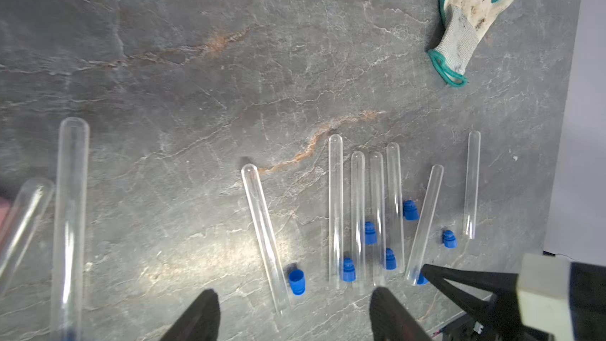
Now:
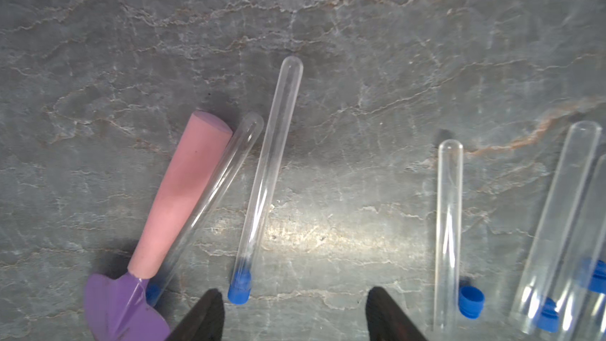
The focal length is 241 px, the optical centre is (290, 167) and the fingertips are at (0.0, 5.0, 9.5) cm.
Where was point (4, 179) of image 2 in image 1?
out of view
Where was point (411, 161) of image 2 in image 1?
[224, 187]
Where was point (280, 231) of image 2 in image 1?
[105, 286]
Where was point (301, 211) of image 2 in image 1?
[125, 259]
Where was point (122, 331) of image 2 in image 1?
out of view
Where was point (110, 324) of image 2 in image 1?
out of view
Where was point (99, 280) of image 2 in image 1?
out of view
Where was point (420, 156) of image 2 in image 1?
[230, 181]
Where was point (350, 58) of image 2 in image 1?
[142, 110]
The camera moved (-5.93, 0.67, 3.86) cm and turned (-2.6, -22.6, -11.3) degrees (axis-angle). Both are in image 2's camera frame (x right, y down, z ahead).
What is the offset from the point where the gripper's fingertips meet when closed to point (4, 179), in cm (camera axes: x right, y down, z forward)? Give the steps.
Match in image 1: out of view, so can't triangulate
Depth by eye: about 16.0 cm
Right of the camera = (x - centre x) * depth / focal length = (4 - 290) * 16.0 / 241 = -19.0 cm
Down from the camera = (y - centre y) * depth / focal length = (179 - 167) * 16.0 / 241 = 0.8 cm
From the fingertips = (right, down, depth) - fingertips = (-19.0, 0.8, 16.0) - (0.0, 5.0, 9.5) = (-19.0, -4.2, 6.5) cm
If I closed now, would that point be between the fingertips? no
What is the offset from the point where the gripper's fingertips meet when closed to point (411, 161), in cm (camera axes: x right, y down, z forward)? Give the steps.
Match in image 1: (224, 187)
Lens distortion: small
Without the rotation = (224, 187) rotated by (2.6, 22.6, 11.3) degrees = (319, 172)
Shift in x = 319 - 411 = -92 px
Pixels from centre = 319 - 290 = 29 px
Depth = (focal length * move right - pixels from centre * move ahead) / shift = (241 * (-5.93) - 29 * 3.86) / (-92) = (-1429.13 - 111.94) / (-92) = -1541.07 / (-92) = 16.8 cm
Right of the camera = (x - centre x) * depth / focal length = (411 - 290) * 16.8 / 241 = 8.4 cm
Down from the camera = (y - centre y) * depth / focal length = (161 - 167) * 16.8 / 241 = -0.4 cm
From the fingertips = (right, down, depth) - fingertips = (8.4, -0.4, 16.8) - (0.0, 5.0, 9.5) = (8.4, -5.4, 7.3) cm
If I closed now, would that point be between the fingertips? no
